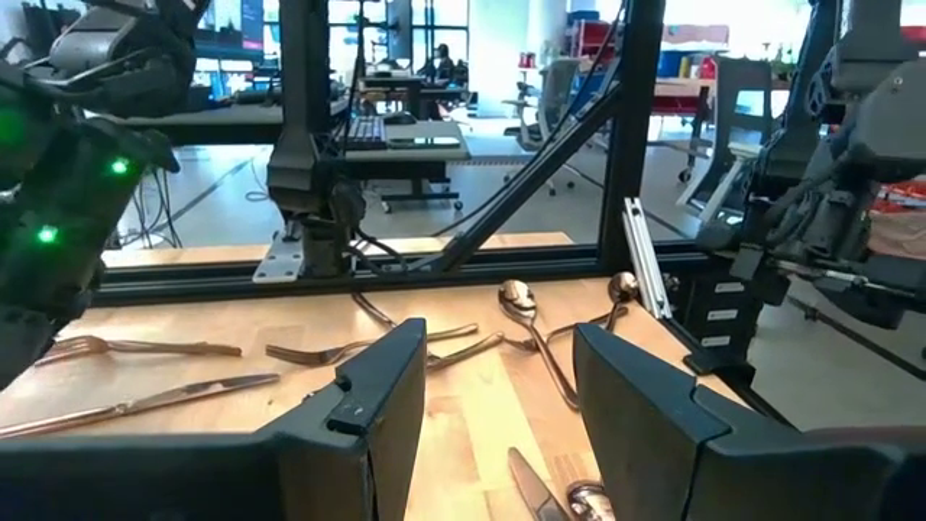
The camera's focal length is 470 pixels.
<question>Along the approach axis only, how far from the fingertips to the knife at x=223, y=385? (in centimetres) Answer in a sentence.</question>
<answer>The fingertips would draw even with the knife at x=223, y=385 after a forward move of 23.5 cm.</answer>
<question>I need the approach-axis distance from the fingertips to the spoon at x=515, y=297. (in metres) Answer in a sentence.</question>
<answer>The forward distance from the fingertips along the gripper's axis to the spoon at x=515, y=297 is 0.376 m.</answer>
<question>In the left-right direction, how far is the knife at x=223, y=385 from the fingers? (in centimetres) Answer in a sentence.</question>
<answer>The left/right displacement of the knife at x=223, y=385 relative to the tool tip is 21.5 cm to the left.</answer>
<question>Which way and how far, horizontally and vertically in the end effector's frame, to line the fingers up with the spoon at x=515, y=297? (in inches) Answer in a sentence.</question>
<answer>Aligning the claw with the spoon at x=515, y=297 in gripper coordinates takes 1.6 in to the right and 6.0 in down.</answer>
